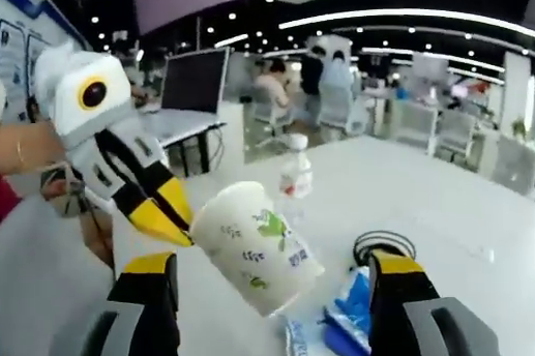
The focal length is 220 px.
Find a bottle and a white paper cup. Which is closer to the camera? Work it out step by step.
Bottle: pixel (295, 185), depth ≈ 40.5 cm
White paper cup: pixel (249, 242), depth ≈ 11.9 cm
Compare the depths: 11.9 < 40.5
Closer: white paper cup
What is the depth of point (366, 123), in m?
2.666
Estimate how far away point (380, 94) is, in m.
3.112
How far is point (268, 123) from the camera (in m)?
2.804
